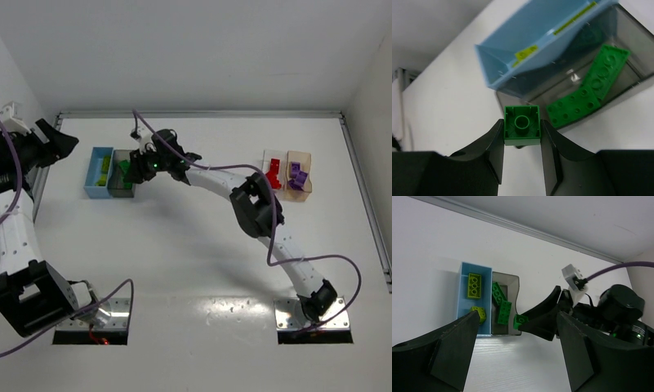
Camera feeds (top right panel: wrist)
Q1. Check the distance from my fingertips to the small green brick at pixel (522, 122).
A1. About 3 mm.

